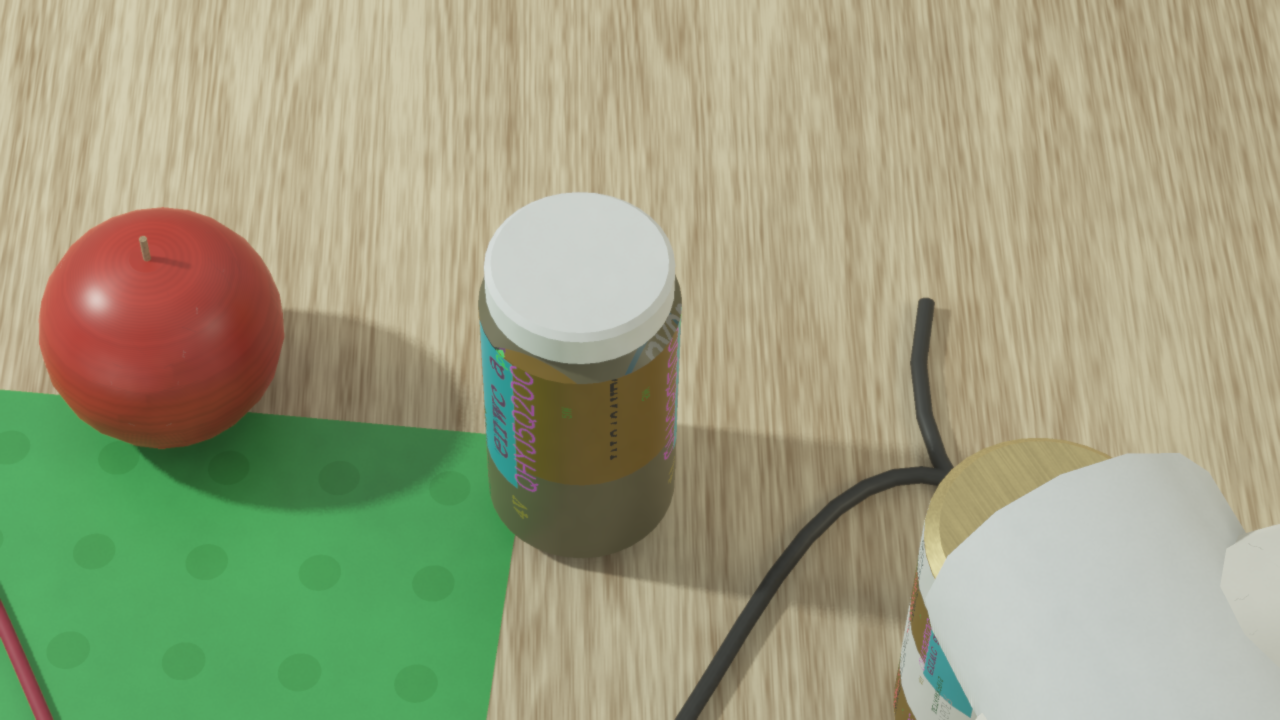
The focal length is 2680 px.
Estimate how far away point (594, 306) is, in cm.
81.1
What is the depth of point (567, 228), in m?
0.829
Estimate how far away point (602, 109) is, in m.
1.026
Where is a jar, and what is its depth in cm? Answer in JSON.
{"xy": [580, 373], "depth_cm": 81.8}
